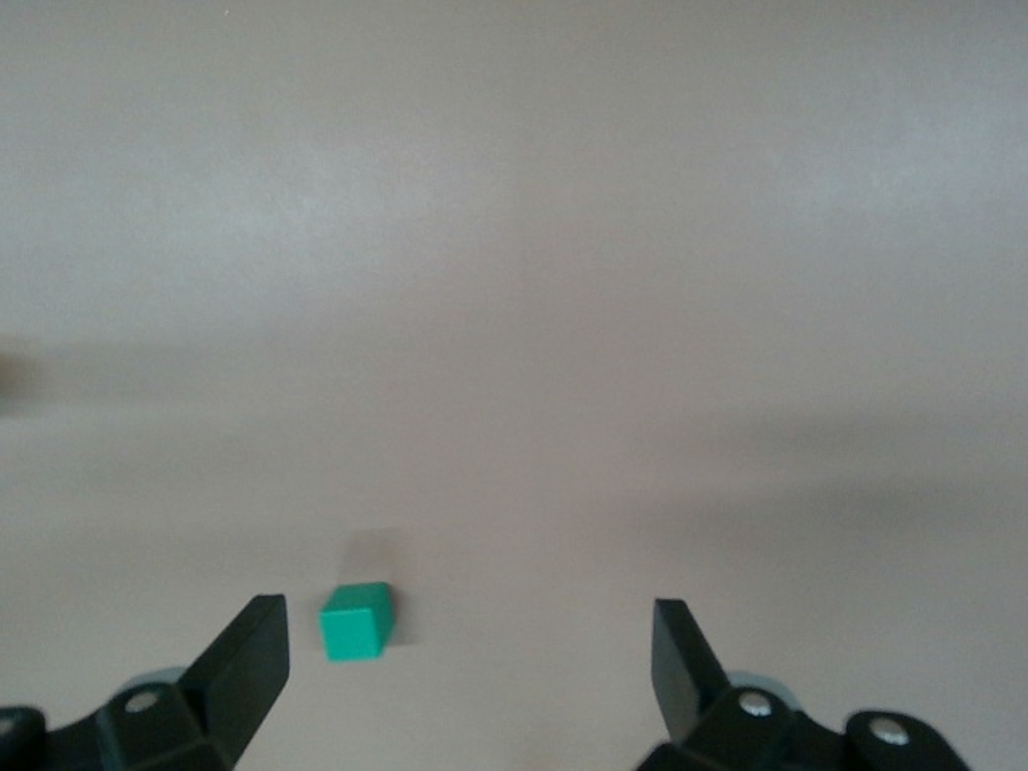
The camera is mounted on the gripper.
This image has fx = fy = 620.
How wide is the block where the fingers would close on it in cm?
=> 6.5 cm
